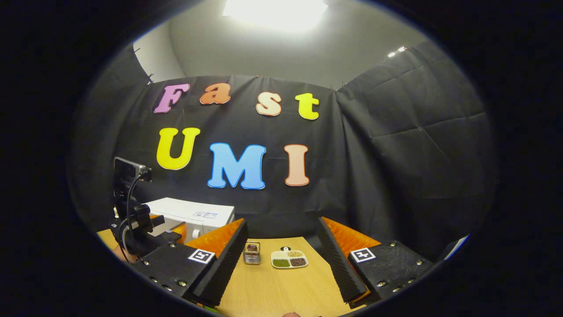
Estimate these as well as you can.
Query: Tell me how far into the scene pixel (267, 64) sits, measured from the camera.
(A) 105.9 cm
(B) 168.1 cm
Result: (B) 168.1 cm
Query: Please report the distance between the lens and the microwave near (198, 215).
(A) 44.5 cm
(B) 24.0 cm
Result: (A) 44.5 cm
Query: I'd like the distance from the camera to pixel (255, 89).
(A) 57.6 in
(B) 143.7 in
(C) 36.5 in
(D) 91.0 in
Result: (C) 36.5 in
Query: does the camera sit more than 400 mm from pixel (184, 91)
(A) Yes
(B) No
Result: (A) Yes
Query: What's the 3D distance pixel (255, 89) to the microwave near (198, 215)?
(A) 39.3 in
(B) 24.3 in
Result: (A) 39.3 in
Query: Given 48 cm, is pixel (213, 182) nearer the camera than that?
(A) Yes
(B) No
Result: (B) No
